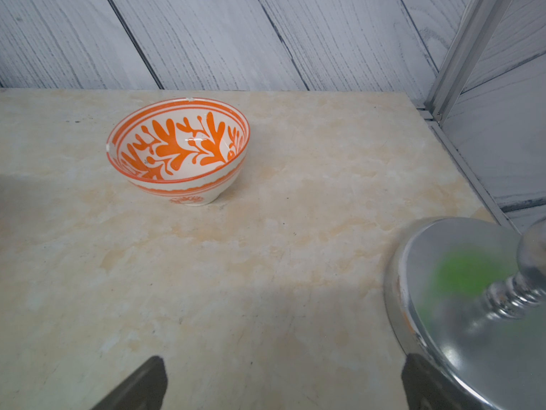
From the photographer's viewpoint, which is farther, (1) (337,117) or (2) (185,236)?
(1) (337,117)

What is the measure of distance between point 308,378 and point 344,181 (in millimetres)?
177

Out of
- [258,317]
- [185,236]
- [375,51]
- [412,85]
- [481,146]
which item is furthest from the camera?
[412,85]

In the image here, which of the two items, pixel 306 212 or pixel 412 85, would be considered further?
pixel 412 85

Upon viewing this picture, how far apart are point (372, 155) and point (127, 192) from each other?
272 millimetres

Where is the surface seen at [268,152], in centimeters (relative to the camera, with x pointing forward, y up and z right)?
(28.9, 5.7, -0.4)

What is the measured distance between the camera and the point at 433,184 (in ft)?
0.852

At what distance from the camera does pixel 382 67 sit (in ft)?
1.232

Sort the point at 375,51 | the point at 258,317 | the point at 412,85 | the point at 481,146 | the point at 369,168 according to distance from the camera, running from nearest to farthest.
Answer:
1. the point at 258,317
2. the point at 369,168
3. the point at 481,146
4. the point at 375,51
5. the point at 412,85

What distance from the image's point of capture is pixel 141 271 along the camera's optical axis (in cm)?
19.5

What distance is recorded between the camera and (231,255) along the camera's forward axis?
8.01 inches

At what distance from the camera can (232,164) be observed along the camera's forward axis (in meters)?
0.197

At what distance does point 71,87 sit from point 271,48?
0.313m

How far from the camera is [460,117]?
34.3cm

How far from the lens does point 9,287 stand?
0.189 meters

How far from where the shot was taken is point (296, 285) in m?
0.187

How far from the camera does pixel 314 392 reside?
143 millimetres

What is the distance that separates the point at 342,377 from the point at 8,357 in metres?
0.215

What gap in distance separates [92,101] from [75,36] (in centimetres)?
8.4

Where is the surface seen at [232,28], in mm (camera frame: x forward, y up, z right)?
(351, 228, -55)

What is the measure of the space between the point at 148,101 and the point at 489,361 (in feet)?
1.451

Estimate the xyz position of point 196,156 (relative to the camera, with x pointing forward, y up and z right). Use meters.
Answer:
(0.252, 0.045, -0.077)

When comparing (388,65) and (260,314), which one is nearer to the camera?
(260,314)
